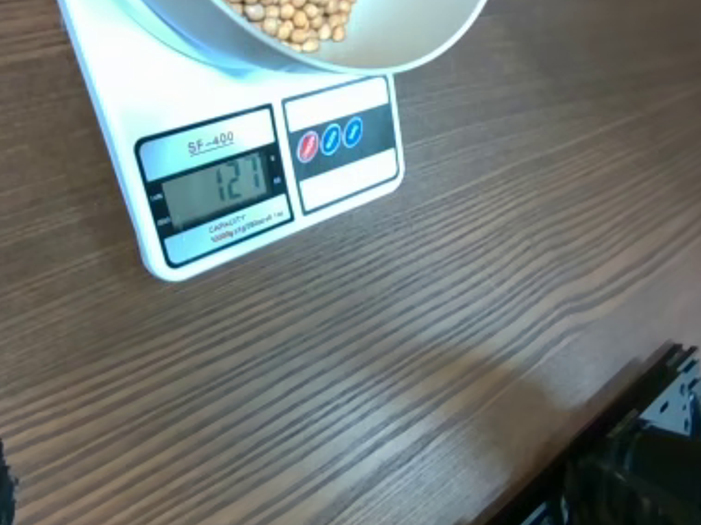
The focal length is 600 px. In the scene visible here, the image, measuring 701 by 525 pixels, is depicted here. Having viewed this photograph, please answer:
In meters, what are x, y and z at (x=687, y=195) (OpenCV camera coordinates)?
(0.313, -0.063, 0.583)

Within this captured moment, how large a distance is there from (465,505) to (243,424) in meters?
0.19

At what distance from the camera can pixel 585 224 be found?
18.75 inches

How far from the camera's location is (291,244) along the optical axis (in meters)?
0.30

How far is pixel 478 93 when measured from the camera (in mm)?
387

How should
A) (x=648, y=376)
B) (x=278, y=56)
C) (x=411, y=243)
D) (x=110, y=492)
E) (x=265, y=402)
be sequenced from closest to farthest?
(x=278, y=56)
(x=110, y=492)
(x=265, y=402)
(x=411, y=243)
(x=648, y=376)

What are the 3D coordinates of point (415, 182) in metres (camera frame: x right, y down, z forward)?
(0.037, -0.047, 0.356)

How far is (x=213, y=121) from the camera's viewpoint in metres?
0.25

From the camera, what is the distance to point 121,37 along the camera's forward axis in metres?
0.22

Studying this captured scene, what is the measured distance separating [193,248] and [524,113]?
0.27 metres

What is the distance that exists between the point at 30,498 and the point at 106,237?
0.360 ft

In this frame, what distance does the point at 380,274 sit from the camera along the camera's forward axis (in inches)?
13.53

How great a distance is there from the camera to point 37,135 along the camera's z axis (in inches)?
8.84

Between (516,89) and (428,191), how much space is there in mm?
109

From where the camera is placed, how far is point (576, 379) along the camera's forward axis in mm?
484

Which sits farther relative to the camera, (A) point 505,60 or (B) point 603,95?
(B) point 603,95

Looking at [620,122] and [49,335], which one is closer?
[49,335]

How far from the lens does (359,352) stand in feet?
1.11

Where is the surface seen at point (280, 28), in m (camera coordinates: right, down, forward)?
(-0.027, -0.089, 0.228)

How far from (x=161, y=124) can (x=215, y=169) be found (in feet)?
0.10

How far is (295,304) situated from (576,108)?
28.1cm

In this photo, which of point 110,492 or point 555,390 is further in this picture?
point 555,390

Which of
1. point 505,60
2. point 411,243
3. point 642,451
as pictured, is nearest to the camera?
point 411,243
